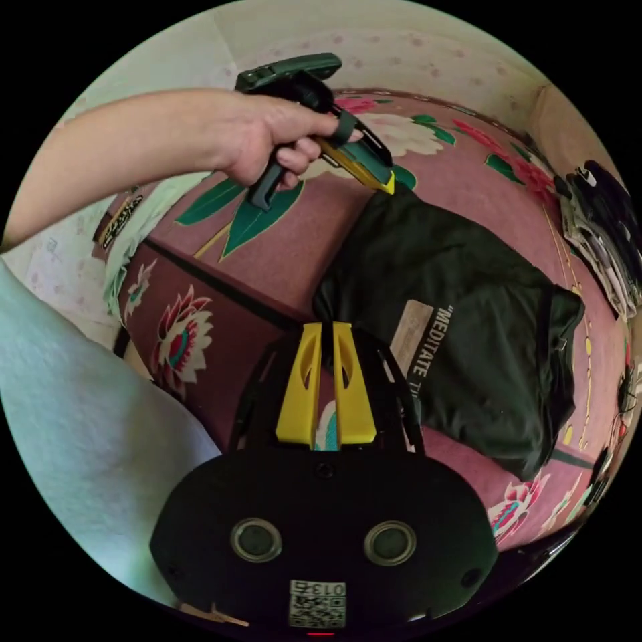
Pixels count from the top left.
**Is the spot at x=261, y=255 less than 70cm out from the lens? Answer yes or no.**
Yes.

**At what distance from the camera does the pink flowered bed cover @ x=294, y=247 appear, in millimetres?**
316

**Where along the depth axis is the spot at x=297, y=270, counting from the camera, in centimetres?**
30.2

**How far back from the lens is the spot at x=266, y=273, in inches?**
12.2

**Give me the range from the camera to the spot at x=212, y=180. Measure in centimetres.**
48.0

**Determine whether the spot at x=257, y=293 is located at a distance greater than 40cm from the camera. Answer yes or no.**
No.

